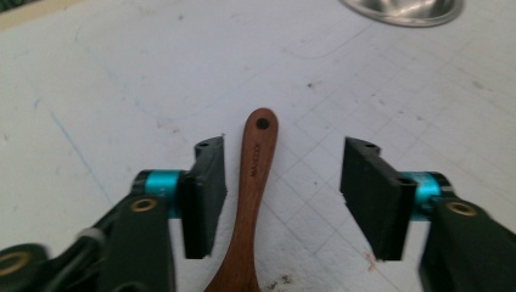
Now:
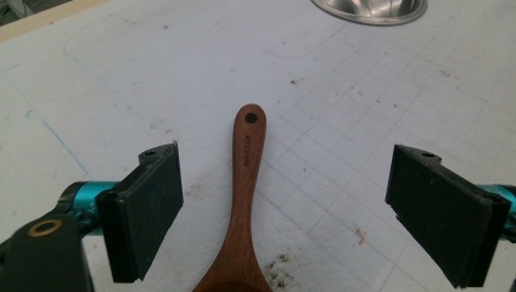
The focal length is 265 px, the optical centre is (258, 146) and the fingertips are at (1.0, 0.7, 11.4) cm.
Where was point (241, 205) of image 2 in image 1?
[245, 219]
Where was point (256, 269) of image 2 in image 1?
[255, 289]
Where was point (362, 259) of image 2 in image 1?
[370, 288]
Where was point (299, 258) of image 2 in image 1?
[303, 281]
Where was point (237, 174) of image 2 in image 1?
[244, 185]
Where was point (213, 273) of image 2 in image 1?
[211, 291]
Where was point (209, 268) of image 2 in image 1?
[210, 283]
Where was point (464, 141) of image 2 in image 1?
[493, 164]
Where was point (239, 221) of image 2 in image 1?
[242, 237]
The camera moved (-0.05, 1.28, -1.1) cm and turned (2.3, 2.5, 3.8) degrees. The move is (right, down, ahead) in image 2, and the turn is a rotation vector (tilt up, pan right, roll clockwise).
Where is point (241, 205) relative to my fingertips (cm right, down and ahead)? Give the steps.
Same point in image 1: (245, 219)
Lens distortion: small
Without the rotation = (245, 219) rotated by (-2.3, -2.5, -3.8) degrees = (238, 232)
Parallax in y = 232 - 205 = 27 px
Pixels from centre = 232 - 146 = 86 px
Depth = (focal length · move down - pixels from centre · move ahead) / parallax = (265 · 1.28 - 86 · (-1.1)) / 27 = (339.2 - (-94.6)) / 27 = 433.8 / 27 = 16.1 cm
Right of the camera = (x - centre x) · depth / focal length = (241 - 258) · 16.1 / 265 = -1.0 cm
Down from the camera = (y - centre y) · depth / focal length = (205 - 146) · 16.1 / 265 = 3.6 cm
From the fingertips = (right, down, depth) - fingertips = (-1.0, 3.6, 16.1) - (1.0, 0.7, 11.4) = (-2.0, 2.9, 4.7) cm
Is that point where the fingertips would close? no
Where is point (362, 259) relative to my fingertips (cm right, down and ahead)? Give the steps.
Same point in image 1: (370, 288)
Lens distortion: small
Without the rotation = (370, 288) rotated by (-2.3, -2.5, -3.8) degrees = (368, 292)
Parallax in y = 292 - 259 = 33 px
Pixels from centre = 292 - 146 = 146 px
Depth = (focal length · move down - pixels from centre · move ahead) / parallax = (265 · 1.28 - 146 · (-1.1)) / 33 = (339.2 - (-160.6)) / 33 = 499.8 / 33 = 15.1 cm
Right of the camera = (x - centre x) · depth / focal length = (362 - 258) · 15.1 / 265 = 5.9 cm
Down from the camera = (y - centre y) · depth / focal length = (259 - 146) · 15.1 / 265 = 6.4 cm
From the fingertips = (right, down, depth) - fingertips = (5.9, 6.4, 15.1) - (1.0, 0.7, 11.4) = (4.9, 5.7, 3.7) cm
Is that point where the fingertips would close? no
